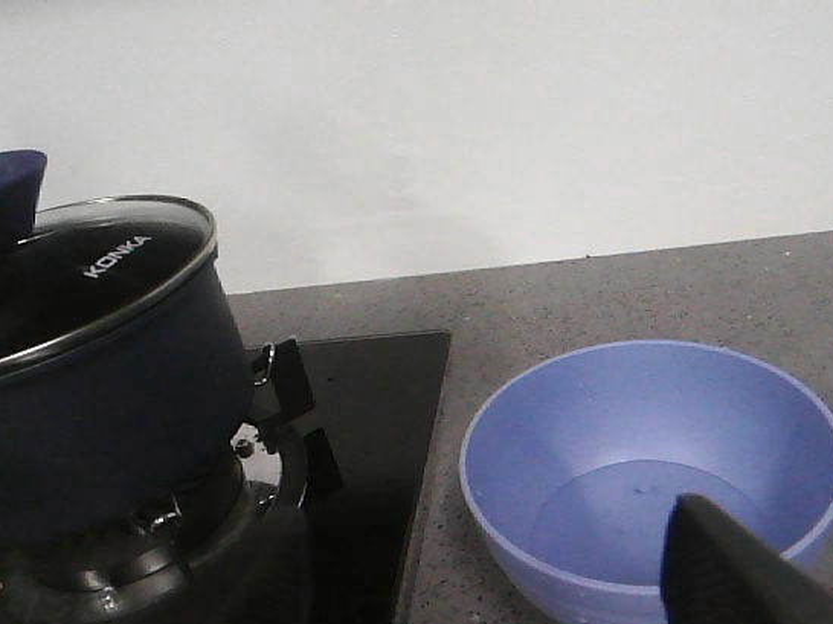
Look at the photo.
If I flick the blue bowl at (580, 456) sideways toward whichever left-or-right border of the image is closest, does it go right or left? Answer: Right.
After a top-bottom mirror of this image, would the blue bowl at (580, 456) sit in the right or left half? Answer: Right.
